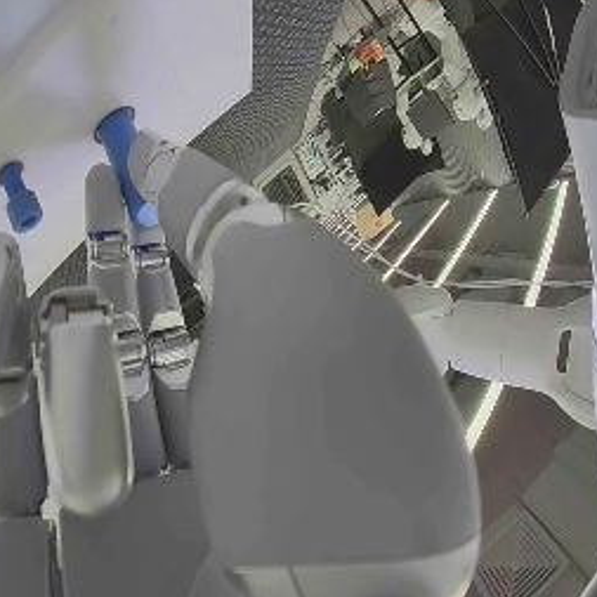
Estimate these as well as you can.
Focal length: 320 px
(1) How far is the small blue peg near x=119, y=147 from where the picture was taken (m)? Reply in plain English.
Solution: The z-distance from the camera to the small blue peg near x=119, y=147 is 0.111 meters.
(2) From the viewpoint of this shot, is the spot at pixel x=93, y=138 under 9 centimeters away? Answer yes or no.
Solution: no
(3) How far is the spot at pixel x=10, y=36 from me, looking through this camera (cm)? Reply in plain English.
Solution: In camera coordinates, the spot at pixel x=10, y=36 has a depth of 4.6 centimeters.
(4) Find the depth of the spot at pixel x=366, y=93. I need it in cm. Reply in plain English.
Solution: The spot at pixel x=366, y=93 appears at a camera distance of 156.0 centimeters.
